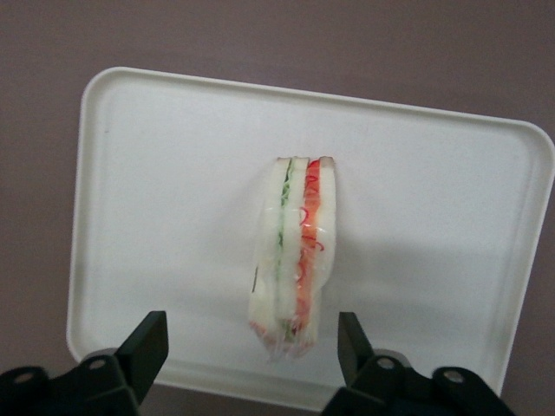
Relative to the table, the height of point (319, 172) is 2.8 centimetres.
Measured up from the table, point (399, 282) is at 0.0 centimetres.
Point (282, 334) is 9.5 centimetres above the table.
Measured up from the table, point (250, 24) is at 0.0 centimetres.
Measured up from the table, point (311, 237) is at 7.8 centimetres.
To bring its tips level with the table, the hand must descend 12.5 centimetres.
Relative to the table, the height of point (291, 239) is 8.0 centimetres.
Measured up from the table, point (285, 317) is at 9.5 centimetres.
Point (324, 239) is 7.6 centimetres above the table.
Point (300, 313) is 9.4 centimetres above the table.
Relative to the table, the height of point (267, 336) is 9.1 centimetres.
